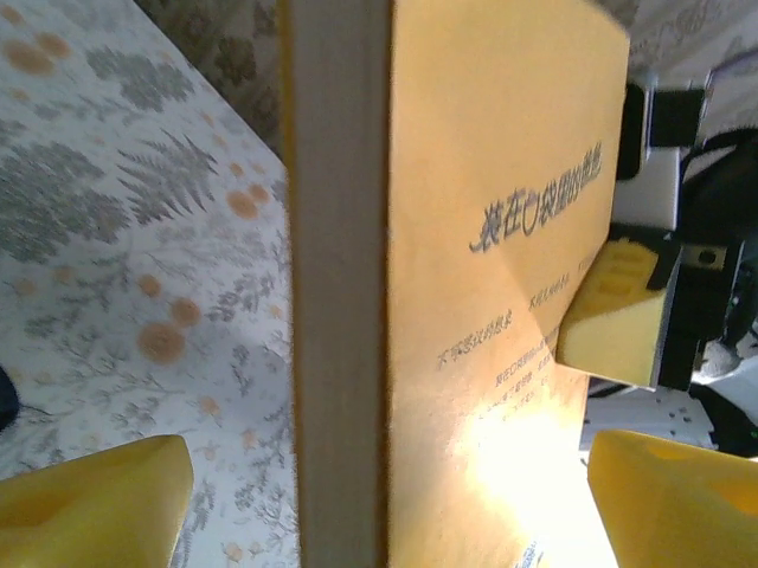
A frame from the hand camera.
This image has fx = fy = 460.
- If this picture were projected onto a screen, which side would the fern-print cloth at (146, 247) be on for the audience in front: right or left?
= left
- Laying a cloth over one half of the frame, right or left, which half leaves the part of the fern-print cloth at (146, 247) covered?
= left
